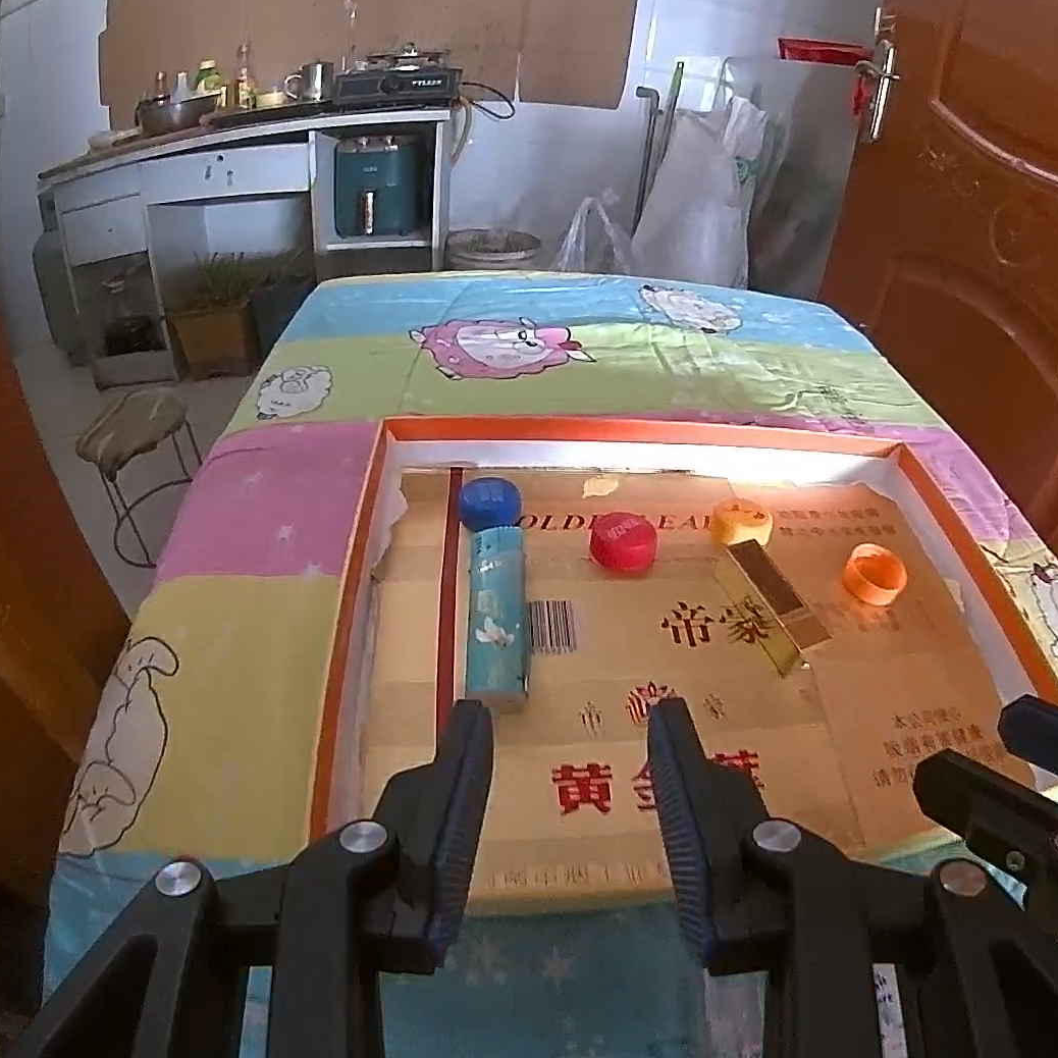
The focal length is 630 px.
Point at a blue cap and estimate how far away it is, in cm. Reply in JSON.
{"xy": [487, 503], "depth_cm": 28.6}
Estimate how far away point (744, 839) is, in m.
0.08
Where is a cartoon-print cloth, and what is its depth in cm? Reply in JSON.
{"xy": [549, 1046], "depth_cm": 14.2}
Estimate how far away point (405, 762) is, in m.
0.20
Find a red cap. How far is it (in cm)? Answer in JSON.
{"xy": [623, 539], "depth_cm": 27.4}
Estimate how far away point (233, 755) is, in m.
0.20
